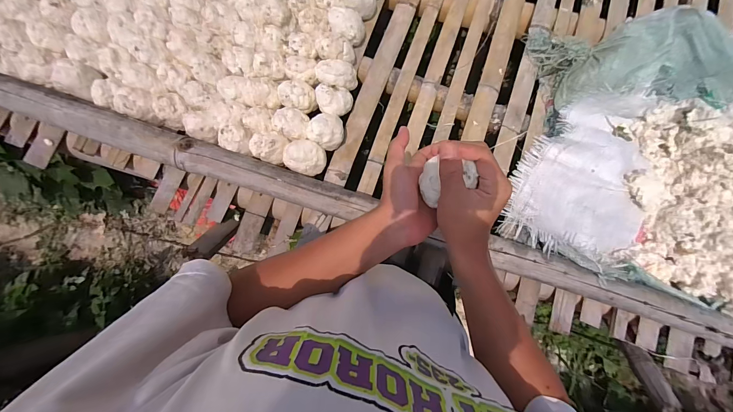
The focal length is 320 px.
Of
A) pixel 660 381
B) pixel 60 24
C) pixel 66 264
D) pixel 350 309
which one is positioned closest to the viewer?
pixel 350 309

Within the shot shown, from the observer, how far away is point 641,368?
573 millimetres

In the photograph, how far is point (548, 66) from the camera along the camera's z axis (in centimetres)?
70.2

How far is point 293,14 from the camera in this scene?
67.0 cm

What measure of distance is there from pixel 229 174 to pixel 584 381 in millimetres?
1602

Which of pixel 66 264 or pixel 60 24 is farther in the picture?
pixel 66 264

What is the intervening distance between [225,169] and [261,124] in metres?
0.114

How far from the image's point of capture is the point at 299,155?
1.931 ft

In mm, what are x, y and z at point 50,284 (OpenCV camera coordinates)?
(-1132, 282, 1135)

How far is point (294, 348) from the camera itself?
0.675ft

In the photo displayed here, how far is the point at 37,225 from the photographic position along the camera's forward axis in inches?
52.30

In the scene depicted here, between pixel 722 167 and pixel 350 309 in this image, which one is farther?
pixel 722 167

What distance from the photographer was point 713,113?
0.587 meters

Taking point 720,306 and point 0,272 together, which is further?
point 0,272

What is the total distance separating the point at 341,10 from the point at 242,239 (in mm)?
504

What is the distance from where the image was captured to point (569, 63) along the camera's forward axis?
2.217 feet

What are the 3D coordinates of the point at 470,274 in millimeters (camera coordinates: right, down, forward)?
(116, 76, 353)

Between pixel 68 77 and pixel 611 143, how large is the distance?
1.043 m

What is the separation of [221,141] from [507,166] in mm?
565

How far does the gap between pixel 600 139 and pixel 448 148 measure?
1.616 ft

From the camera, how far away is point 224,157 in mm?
555

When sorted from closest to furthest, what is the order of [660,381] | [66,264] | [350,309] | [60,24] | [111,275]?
[350,309] → [660,381] → [60,24] → [111,275] → [66,264]

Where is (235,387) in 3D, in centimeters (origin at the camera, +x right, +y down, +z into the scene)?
(-7.3, 10.2, 17.8)
